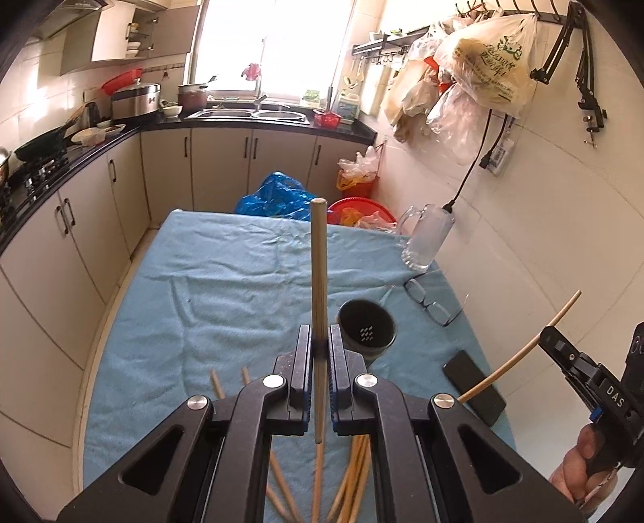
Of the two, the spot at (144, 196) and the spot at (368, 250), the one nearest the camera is the spot at (368, 250).
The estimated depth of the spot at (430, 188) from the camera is 83.2 centimeters.
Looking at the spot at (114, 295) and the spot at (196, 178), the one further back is the spot at (196, 178).
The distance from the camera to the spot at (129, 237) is 116.4 centimeters.
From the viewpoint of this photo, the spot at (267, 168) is 136.1 centimeters away.
